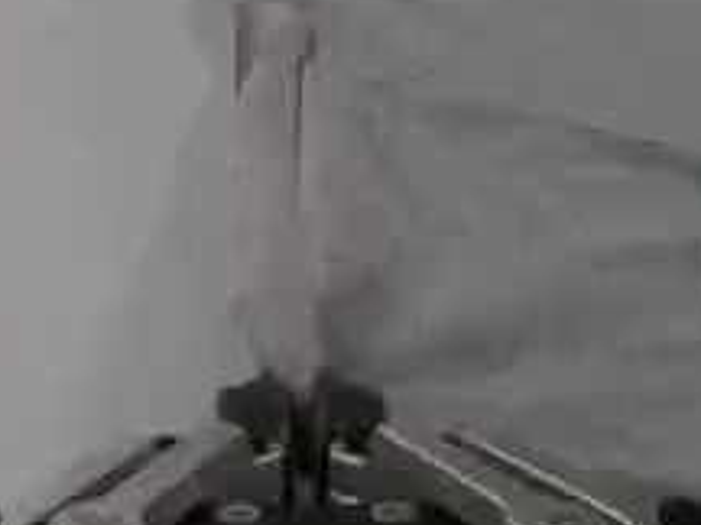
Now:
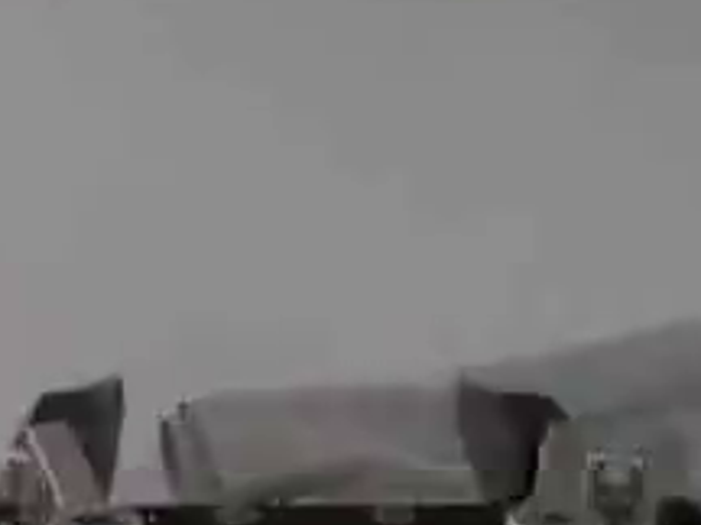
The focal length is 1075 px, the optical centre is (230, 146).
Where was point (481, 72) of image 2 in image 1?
out of view
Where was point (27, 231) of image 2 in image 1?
out of view
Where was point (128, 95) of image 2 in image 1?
out of view
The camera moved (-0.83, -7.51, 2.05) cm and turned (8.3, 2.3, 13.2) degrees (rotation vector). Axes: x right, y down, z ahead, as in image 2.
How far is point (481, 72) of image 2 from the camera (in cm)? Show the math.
Match in image 1: out of view, so can't triangulate
Depth by eye ≈ 52.6 cm
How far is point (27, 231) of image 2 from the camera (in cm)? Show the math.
Match in image 1: out of view, so can't triangulate
Depth by eye ≈ 41.1 cm
